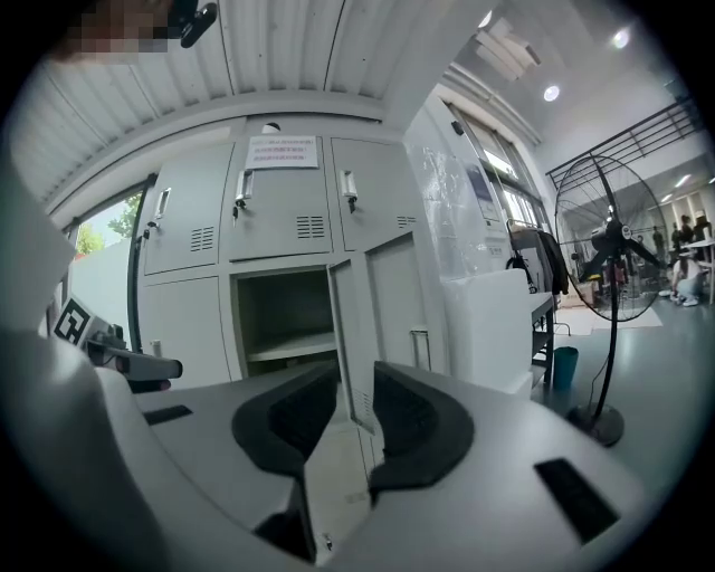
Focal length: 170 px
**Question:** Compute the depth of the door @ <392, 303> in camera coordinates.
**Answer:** 278 millimetres

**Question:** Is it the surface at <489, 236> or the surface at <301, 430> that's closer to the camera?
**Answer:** the surface at <301, 430>

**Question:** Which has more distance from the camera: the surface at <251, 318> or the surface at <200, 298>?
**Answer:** the surface at <251, 318>

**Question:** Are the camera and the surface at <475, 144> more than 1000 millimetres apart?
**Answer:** yep

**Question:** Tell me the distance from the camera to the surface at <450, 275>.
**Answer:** 628 millimetres

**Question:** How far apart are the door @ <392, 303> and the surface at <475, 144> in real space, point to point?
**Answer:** 3516 millimetres

